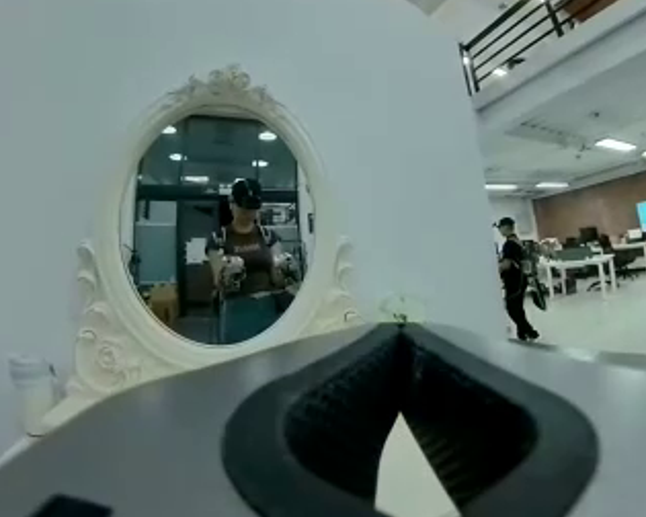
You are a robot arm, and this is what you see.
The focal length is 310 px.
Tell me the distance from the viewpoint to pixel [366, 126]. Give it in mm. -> about 848mm
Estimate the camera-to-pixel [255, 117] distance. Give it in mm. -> about 751mm
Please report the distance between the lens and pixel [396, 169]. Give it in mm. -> about 883mm
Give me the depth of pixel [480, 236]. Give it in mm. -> about 1013mm
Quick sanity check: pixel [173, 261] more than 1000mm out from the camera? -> no
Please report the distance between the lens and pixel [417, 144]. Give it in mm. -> about 920mm
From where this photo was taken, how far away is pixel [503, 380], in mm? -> about 70mm
